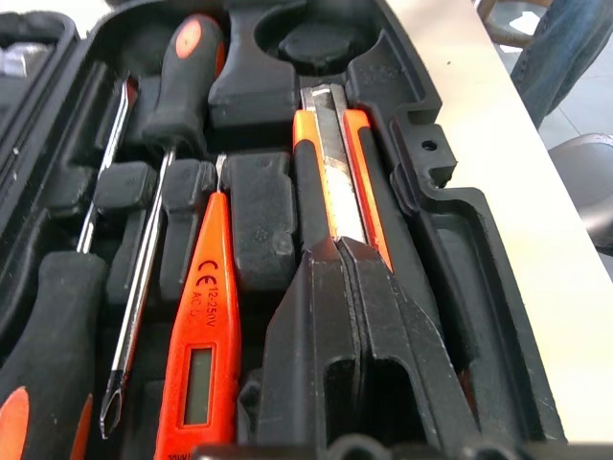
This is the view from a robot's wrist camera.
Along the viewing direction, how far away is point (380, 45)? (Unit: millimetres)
159 millimetres
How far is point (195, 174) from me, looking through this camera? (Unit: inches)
5.0 inches
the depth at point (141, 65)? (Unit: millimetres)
179 millimetres
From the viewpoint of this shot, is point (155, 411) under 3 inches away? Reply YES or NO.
NO
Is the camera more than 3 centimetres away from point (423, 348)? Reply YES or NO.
YES
